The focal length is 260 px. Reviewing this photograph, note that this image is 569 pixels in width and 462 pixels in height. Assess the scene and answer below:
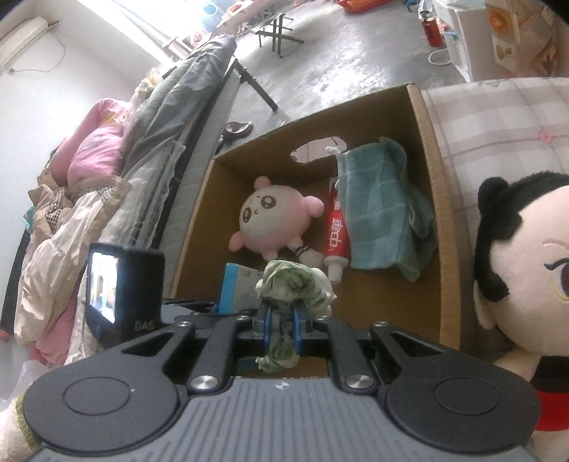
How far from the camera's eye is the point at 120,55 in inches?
75.81

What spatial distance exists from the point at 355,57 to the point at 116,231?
1.355 metres

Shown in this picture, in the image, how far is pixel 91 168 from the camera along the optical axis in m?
0.677

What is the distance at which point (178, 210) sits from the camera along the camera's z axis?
2.554 ft

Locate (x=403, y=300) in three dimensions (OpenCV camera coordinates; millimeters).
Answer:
(116, 56, 236)

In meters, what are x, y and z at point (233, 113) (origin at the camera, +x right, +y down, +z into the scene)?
(-0.328, -0.842, 1.573)

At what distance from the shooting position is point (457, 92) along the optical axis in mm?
267

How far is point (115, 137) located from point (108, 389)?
1048 millimetres

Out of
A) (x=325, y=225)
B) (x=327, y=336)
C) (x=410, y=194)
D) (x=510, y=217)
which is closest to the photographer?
(x=327, y=336)

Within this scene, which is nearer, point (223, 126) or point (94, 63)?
point (223, 126)

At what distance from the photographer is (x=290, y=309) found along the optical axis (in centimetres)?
12.3

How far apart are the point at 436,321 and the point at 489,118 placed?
255 millimetres

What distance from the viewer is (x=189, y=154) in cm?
79.9

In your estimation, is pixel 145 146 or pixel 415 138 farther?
pixel 145 146

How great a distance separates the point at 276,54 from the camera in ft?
5.495

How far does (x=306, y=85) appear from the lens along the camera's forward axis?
1.244 metres

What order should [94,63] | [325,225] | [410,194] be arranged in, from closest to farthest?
[410,194] < [325,225] < [94,63]

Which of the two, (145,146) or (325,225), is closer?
(325,225)

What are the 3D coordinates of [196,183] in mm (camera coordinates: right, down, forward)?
(-295, -200, 851)

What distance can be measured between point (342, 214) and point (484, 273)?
184 millimetres

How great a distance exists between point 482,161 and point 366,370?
0.287 metres

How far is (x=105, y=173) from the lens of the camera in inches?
27.58

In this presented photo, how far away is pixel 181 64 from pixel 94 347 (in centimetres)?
100.3
